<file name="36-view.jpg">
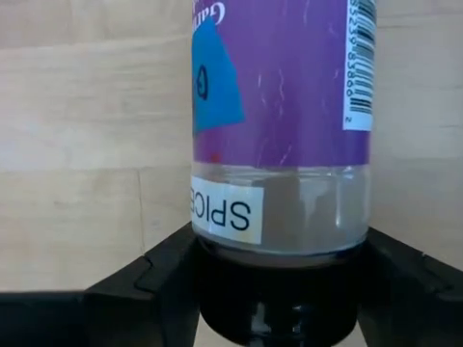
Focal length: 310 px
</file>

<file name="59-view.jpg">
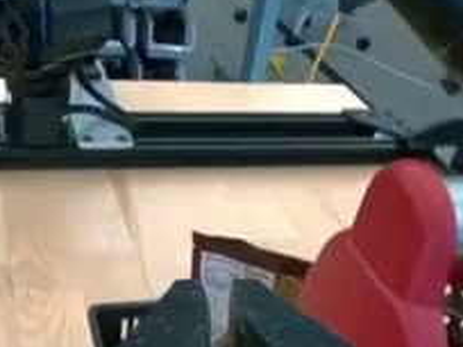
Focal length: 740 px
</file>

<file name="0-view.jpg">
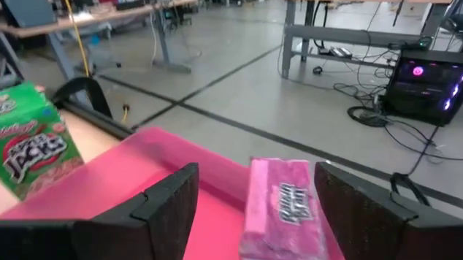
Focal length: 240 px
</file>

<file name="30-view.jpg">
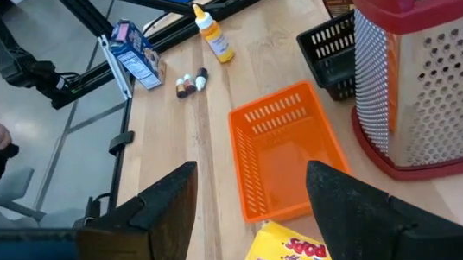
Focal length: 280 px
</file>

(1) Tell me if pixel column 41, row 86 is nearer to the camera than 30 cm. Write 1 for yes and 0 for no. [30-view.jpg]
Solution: 0
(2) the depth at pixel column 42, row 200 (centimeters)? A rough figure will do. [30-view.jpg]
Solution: Estimated at 205 cm.
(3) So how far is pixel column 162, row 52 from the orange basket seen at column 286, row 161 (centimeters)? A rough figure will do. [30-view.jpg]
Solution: roughly 44 cm
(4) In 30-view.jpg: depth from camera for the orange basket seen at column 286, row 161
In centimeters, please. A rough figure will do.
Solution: Looks like 36 cm.
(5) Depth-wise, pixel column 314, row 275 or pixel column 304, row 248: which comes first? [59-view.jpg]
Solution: Pretty sure it's pixel column 314, row 275.
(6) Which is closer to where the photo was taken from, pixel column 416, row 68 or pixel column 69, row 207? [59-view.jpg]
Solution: That would be pixel column 69, row 207.
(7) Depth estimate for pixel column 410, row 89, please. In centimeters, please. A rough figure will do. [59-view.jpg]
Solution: 318 cm.
